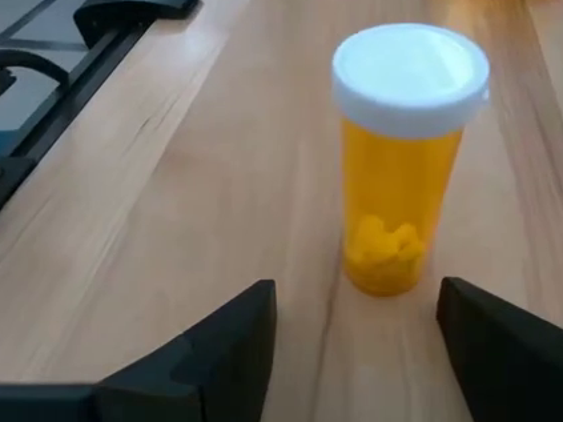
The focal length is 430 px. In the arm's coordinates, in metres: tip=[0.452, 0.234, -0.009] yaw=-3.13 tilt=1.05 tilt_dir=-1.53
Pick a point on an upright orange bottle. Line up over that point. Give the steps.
Upright orange bottle: pixel (406, 160)
Where the gripper would land: (358, 294)
Gap right in the image ≈ 0.007 m
Gap up in the image ≈ -0.004 m
Image right, in the arm's axes = (cos(yaw), sin(yaw)) = (cos(-3.13), sin(-3.13)) = (-1.000, -0.012)
Image up, in the arm's axes = (-sin(yaw), cos(yaw)) = (0.012, -1.000)
Move = gap right · image right + gap up · image up = 0.007 · (-1.000, -0.012) + (-0.004) · (0.012, -1.000) = (-0.007, 0.004) m
New position = tip + move = (0.452, 0.234) + (-0.007, 0.004) = (0.445, 0.238) m
Distance to move = √((-0.007)² + 0.004²) = 0.008 m
Lined up to begin with (within 0.02 m)? 0.008 < 0.02, so yes
